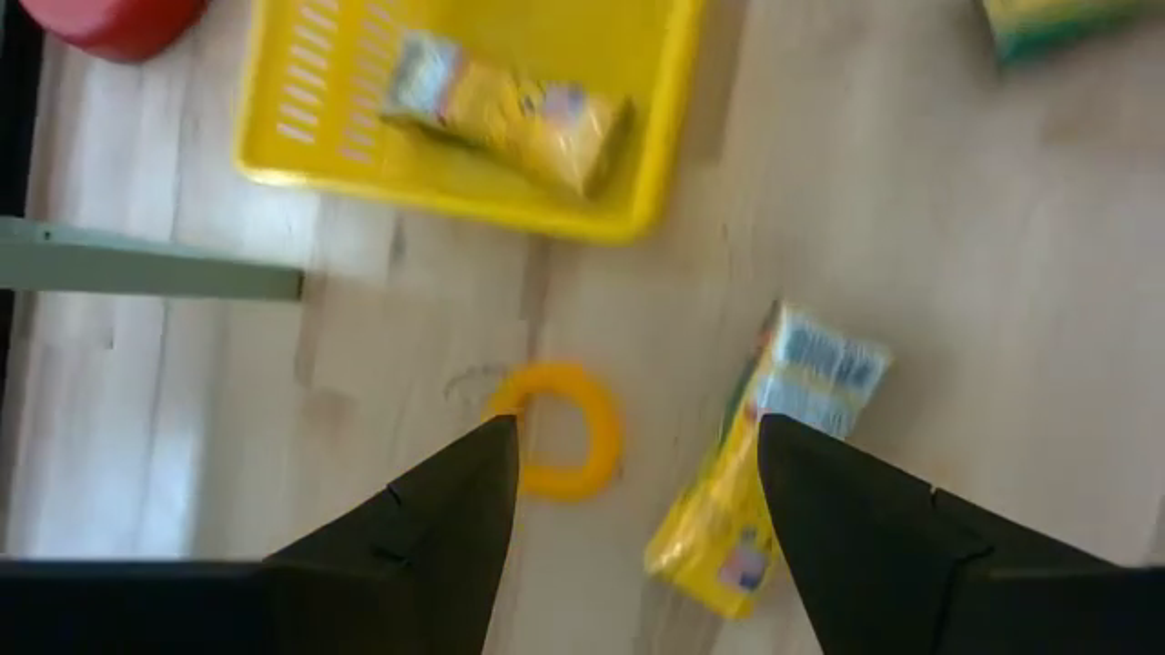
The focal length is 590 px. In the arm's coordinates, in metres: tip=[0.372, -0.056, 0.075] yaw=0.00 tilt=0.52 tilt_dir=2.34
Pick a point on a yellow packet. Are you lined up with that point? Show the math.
Yellow packet: pixel (543, 124)
Where the gripper would land: (720, 395)
Error right in the image: about -0.053 m
Error up in the image: about 0.089 m
Image right, in the arm's axes = (cos(yaw), sin(yaw)) = (cos(0.00), sin(0.00)) = (1.000, 0.000)
Image up, in the arm's axes = (-sin(yaw), cos(yaw)) = (0.000, 1.000)
Move = error right * image right + error up * image up = -0.053 * (1.000, 0.000) + 0.089 * (0.000, 1.000) = (-0.053, 0.089) m
New position = tip + move = (0.372, -0.056) + (-0.053, 0.089) = (0.319, 0.033) m
Length of the move = sqrt((-0.053)^2 + 0.089^2) = 0.104 m
Lined up (within 0.02 m)? 0.104 >= 0.02, so no
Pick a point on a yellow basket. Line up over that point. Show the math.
Yellow basket: pixel (608, 44)
Where the gripper would land: (720, 395)
Error right in the image: about -0.037 m
Error up in the image: about 0.123 m
Image right, in the arm's axes = (cos(yaw), sin(yaw)) = (cos(0.00), sin(0.00)) = (1.000, 0.000)
Image up, in the arm's axes = (-sin(yaw), cos(yaw)) = (0.000, 1.000)
Move = error right * image right + error up * image up = -0.037 * (1.000, 0.000) + 0.123 * (0.000, 1.000) = (-0.037, 0.123) m
New position = tip + move = (0.372, -0.056) + (-0.037, 0.123) = (0.335, 0.067) m
Length of the move = sqrt((-0.037)^2 + 0.123^2) = 0.128 m
Lined up before the move (within 0.02 m)? 0.128 >= 0.02, so no
